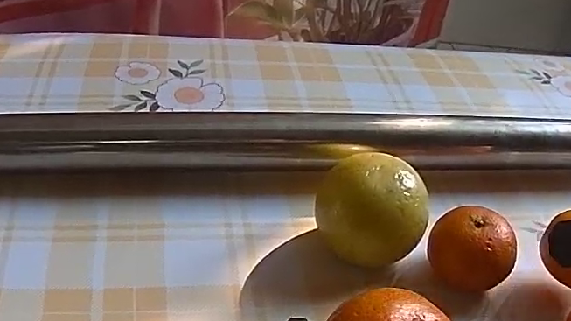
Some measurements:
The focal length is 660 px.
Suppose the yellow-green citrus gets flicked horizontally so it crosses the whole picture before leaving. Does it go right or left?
left
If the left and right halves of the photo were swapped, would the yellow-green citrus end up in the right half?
no
